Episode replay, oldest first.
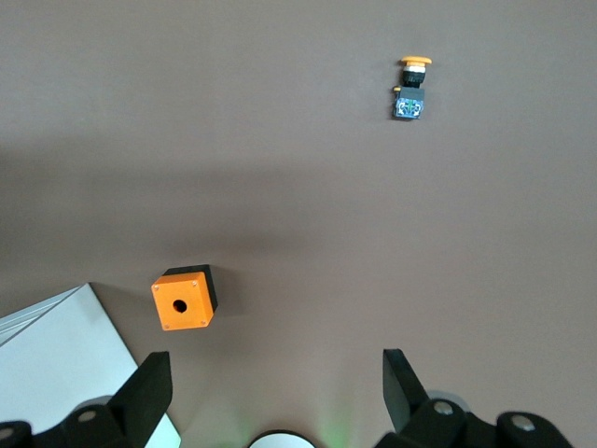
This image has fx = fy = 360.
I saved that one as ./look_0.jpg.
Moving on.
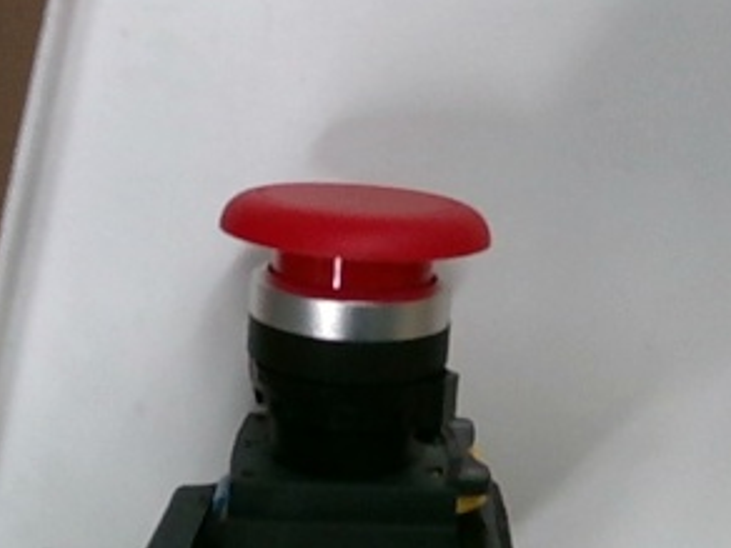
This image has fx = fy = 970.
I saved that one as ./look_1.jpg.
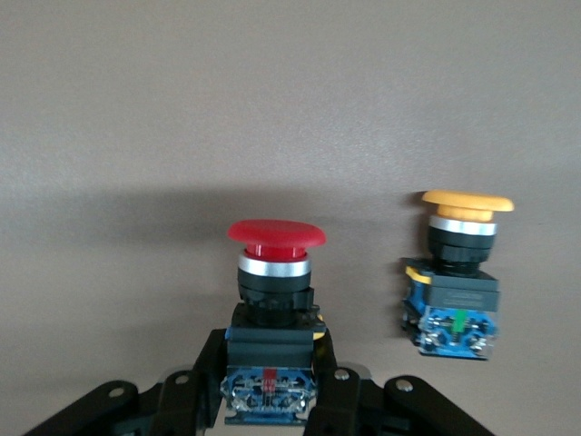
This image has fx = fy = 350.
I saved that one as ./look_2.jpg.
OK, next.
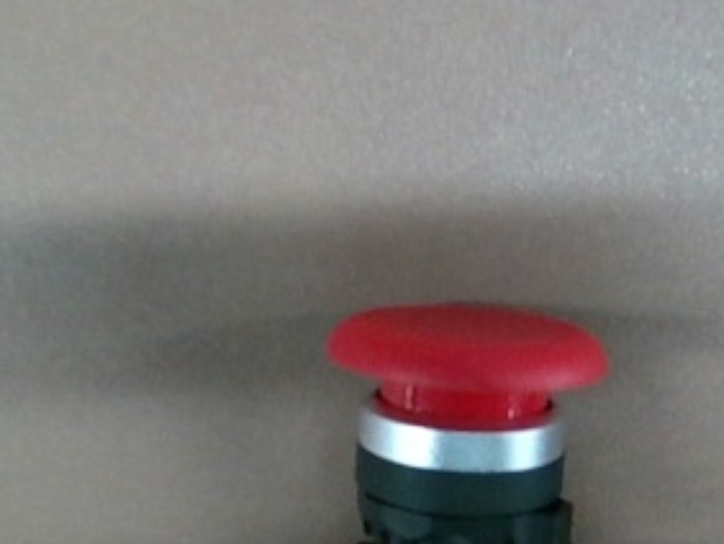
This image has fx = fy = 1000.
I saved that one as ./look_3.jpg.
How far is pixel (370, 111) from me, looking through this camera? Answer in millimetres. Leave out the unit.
156
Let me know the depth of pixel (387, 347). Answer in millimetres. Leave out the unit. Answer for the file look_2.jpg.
190
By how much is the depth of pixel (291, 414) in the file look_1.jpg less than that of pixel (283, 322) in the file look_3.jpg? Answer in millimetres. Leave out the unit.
21
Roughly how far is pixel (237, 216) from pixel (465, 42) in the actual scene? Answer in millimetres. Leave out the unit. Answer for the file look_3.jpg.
45
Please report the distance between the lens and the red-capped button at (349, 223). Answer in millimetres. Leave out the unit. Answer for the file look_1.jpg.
132
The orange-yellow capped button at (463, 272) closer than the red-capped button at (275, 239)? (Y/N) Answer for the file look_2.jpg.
N.
